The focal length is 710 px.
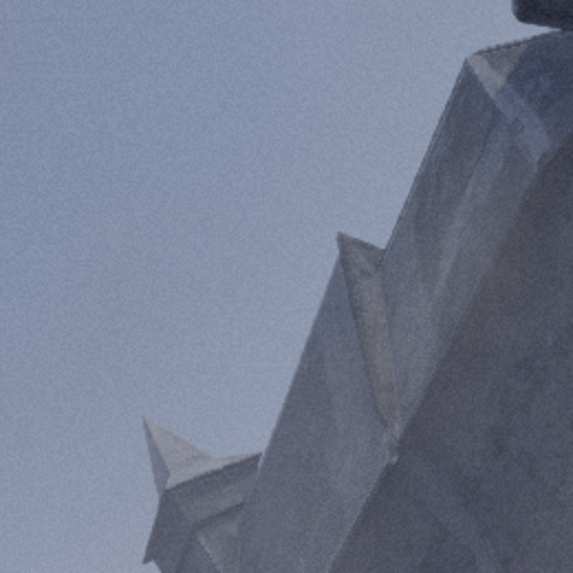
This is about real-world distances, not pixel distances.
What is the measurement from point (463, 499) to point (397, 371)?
2981mm

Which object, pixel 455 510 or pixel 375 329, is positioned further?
pixel 375 329

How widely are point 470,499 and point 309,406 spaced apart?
295 inches

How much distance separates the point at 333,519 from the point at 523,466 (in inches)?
215

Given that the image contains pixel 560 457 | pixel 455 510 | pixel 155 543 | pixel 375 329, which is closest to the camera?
pixel 560 457

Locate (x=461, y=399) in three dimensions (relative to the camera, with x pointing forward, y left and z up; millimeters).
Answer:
(12746, -3133, -1990)

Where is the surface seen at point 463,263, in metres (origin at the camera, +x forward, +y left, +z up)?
(12.70, -3.19, 0.45)

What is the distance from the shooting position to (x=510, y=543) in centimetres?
1243

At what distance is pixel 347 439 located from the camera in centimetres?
1628

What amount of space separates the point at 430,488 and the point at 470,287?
3.88 meters

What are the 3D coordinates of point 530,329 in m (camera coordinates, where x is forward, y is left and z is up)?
(11.43, -3.92, -0.66)

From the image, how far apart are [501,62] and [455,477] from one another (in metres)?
8.09

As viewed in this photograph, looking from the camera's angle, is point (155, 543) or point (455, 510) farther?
point (155, 543)

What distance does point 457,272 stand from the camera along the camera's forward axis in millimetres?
12923

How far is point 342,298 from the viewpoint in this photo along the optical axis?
18763 millimetres

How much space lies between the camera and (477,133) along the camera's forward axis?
13648mm

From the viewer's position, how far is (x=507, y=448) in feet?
40.0

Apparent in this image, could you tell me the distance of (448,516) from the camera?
13.0m

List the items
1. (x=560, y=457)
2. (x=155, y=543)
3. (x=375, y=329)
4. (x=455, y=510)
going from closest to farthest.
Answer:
(x=560, y=457) → (x=455, y=510) → (x=375, y=329) → (x=155, y=543)

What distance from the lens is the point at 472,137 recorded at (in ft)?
45.4

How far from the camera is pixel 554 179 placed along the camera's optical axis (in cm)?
1062

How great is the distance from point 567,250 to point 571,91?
8.89 ft

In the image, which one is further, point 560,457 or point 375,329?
point 375,329
